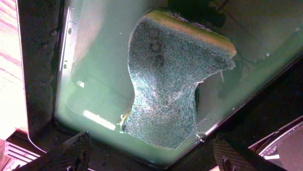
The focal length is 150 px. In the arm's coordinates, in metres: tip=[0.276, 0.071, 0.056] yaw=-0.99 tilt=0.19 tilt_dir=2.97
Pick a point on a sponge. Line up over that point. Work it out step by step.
Sponge: at (168, 90)
Spot straight below the gripper: (156, 107)
Gap right in the image ≈ 0.009 m
Gap up in the image ≈ 0.018 m
Image right, in the arm's axes = (cos(yaw), sin(yaw)) = (cos(-0.99), sin(-0.99)) = (0.549, -0.836)
Image up, in the arm's axes = (-sin(yaw), cos(yaw)) = (0.836, 0.549)
Move = gap right × image right + gap up × image up = 0.009 × (0.549, -0.836) + 0.018 × (0.836, 0.549) = (0.020, 0.002) m
Goal = tip + move = (0.276, 0.071) + (0.020, 0.002) = (0.296, 0.073) m
Length of the move = √(0.020² + 0.002²) = 0.02010 m
Lined up already (within 0.02 m)? 0.02010 ≥ 0.02, so no
